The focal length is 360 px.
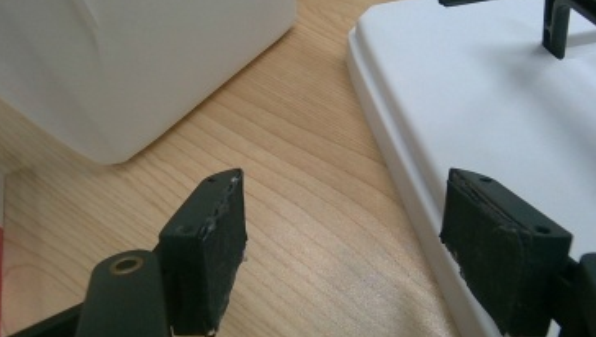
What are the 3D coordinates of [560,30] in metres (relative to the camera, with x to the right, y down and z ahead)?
(0.117, -0.062, 0.153)

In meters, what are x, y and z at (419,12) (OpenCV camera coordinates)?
(0.068, -0.086, 0.194)

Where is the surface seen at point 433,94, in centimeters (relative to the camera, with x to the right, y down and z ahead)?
(6.0, -3.3, 15.6)

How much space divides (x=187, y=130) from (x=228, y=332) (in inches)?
4.33

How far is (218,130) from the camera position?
7.63 inches

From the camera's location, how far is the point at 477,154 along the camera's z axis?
134 mm

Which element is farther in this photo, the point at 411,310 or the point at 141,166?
the point at 141,166

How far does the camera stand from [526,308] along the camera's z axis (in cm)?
6.6

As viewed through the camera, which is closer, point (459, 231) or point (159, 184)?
point (459, 231)

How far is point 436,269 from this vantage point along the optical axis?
132 mm

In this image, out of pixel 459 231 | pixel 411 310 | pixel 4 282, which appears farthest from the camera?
pixel 4 282

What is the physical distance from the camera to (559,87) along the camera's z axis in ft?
0.493

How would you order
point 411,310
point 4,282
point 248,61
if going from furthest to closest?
point 248,61 > point 4,282 > point 411,310

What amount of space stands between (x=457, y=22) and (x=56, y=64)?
184 millimetres

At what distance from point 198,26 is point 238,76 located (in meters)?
0.049

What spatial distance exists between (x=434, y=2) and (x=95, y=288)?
21.1 centimetres

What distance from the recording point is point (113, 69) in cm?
14.9

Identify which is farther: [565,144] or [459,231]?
[565,144]

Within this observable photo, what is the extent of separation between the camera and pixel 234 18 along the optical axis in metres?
0.190

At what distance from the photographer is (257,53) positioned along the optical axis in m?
0.220

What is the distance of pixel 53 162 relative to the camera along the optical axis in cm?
19.1

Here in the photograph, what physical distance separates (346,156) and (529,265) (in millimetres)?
115

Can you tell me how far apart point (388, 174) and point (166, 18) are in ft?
0.395
